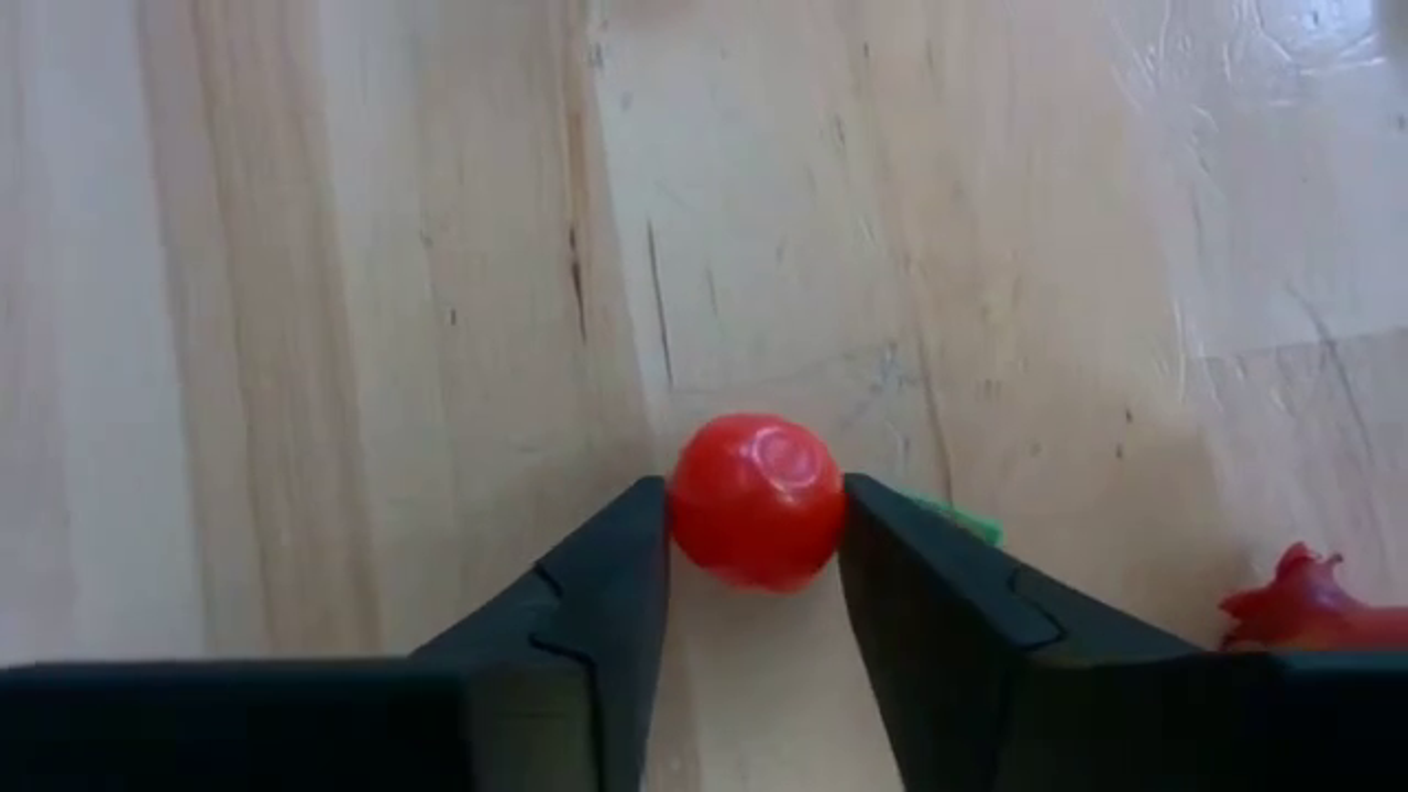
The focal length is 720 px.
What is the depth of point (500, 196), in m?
0.11
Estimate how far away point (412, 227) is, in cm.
11.2
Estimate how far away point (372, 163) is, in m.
0.11
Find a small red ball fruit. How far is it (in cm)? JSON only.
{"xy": [755, 502], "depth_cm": 9.4}
